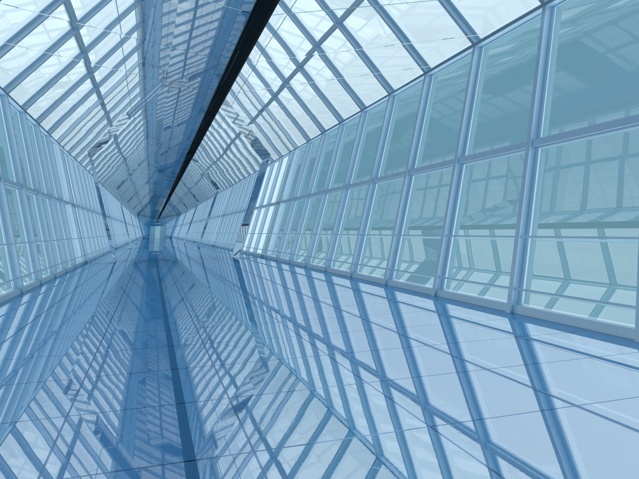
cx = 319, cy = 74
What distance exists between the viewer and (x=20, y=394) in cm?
379

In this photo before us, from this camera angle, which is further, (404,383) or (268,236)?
(268,236)

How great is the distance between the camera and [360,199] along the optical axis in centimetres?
3211

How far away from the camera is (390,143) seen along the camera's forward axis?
36.1 meters

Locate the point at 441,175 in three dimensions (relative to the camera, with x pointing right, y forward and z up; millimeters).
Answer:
(8551, 37032, -7057)

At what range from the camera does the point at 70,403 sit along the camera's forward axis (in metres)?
3.55

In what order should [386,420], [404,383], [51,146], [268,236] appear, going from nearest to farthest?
[386,420], [404,383], [51,146], [268,236]

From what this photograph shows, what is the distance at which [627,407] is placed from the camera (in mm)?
3249

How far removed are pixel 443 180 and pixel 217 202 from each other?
17.0 m

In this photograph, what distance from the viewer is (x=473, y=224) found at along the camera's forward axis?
3731 cm

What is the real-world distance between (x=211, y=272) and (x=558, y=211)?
36.1 m

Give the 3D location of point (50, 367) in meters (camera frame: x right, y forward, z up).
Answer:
(-2.30, 4.53, -2.51)

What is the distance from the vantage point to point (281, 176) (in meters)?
23.1

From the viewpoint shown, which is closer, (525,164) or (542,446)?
(542,446)

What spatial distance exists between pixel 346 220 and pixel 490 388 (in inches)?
1113

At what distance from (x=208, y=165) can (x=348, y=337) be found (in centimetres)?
1741

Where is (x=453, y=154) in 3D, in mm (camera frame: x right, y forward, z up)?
(9803, 38693, -5865)

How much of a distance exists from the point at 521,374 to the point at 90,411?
121 inches

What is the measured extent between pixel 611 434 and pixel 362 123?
12.8 meters

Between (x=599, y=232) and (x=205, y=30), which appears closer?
(x=205, y=30)

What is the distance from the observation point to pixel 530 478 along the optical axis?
7.79ft

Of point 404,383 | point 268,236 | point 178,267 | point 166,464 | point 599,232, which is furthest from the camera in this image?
point 599,232

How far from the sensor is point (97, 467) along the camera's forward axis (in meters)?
2.58
